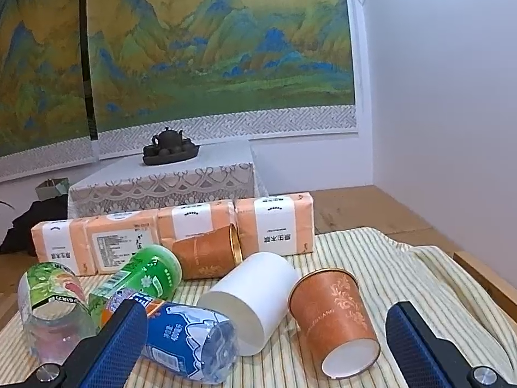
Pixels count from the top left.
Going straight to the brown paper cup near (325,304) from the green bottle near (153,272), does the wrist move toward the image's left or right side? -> right
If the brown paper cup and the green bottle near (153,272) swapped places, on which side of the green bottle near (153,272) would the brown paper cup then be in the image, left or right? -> left
